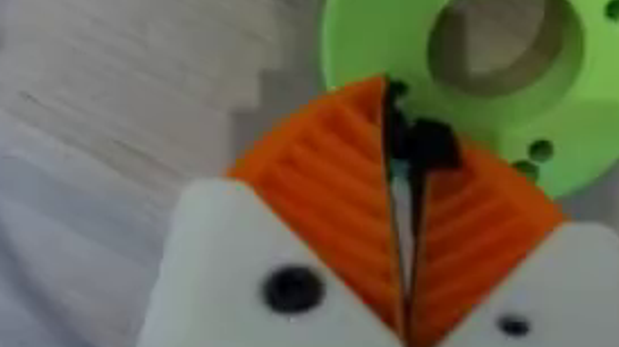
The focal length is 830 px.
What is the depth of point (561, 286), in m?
0.146
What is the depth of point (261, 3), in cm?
21.1
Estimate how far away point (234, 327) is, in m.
0.129
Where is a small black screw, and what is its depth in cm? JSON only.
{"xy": [293, 289], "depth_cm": 13.8}
